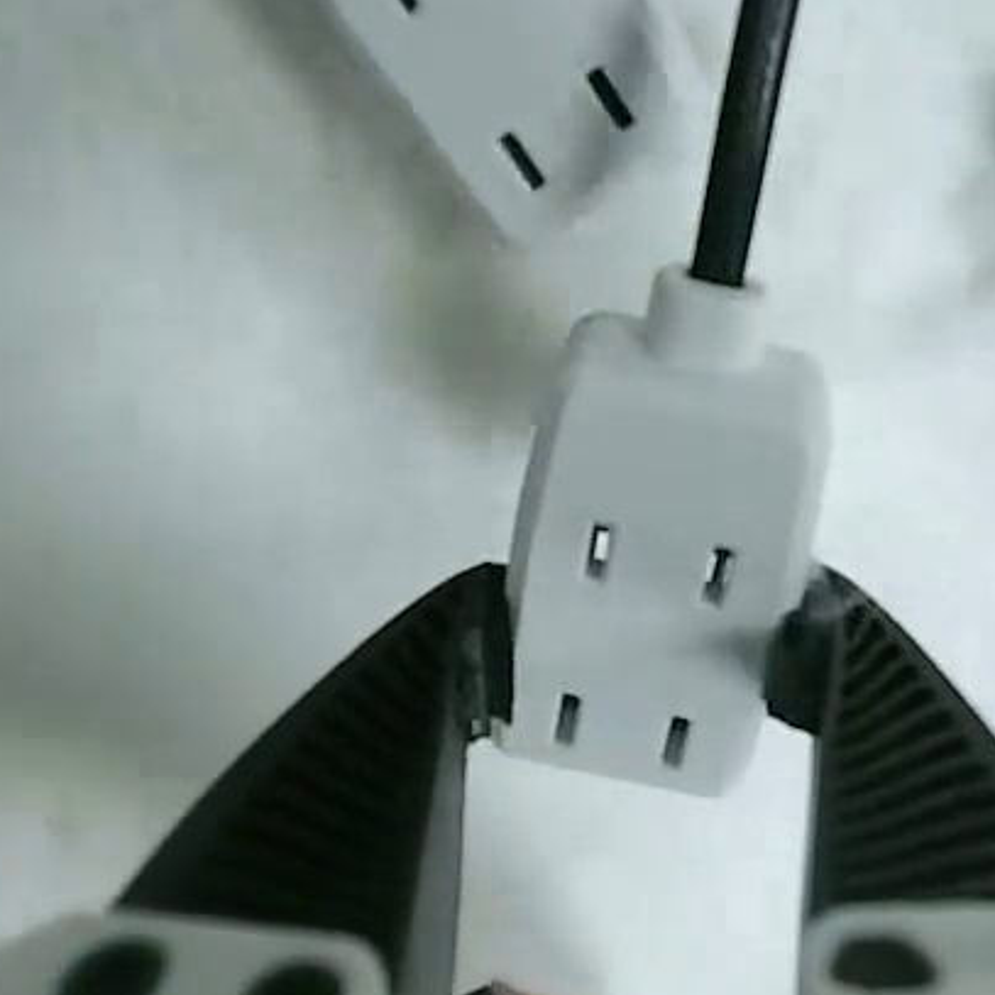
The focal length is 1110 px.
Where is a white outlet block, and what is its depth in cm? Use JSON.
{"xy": [663, 468], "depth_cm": 11.8}
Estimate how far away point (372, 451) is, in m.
0.17
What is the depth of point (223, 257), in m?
0.16
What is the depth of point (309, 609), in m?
0.18
